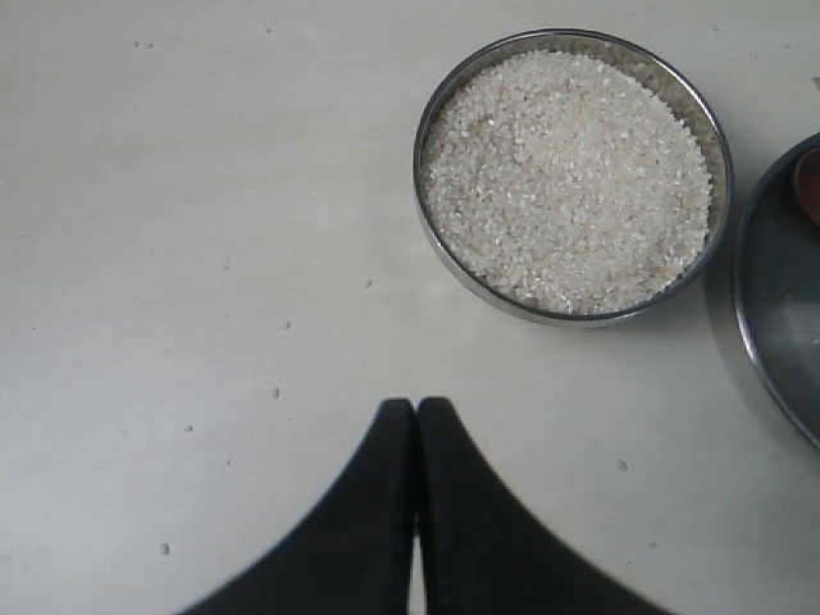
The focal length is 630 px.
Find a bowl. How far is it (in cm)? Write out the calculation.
Position in the image: (442, 115)
Edge pixels: (414, 176), (728, 176)
Span in the image = 728 - 414 = 314 px
Physical span: about 13.7 cm
Depth = focal length * physical span / span in the image = 630 * 13.7 / 314 = 27.5 cm
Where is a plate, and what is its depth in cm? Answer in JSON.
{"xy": [782, 322], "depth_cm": 31.5}
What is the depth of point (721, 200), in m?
0.275
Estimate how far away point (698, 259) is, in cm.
26.7
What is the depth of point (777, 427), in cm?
30.7
